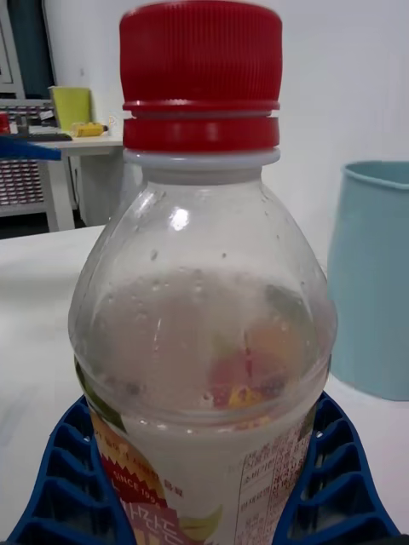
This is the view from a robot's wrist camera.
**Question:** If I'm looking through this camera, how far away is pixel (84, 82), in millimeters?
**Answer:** 1995 mm.

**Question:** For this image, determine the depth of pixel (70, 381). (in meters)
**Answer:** 0.367 m.

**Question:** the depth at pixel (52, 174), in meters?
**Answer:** 1.402 m.

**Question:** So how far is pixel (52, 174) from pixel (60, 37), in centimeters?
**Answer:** 159.9 cm.

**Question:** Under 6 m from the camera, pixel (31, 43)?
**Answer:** Yep.

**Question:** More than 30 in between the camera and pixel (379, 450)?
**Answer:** Nope.

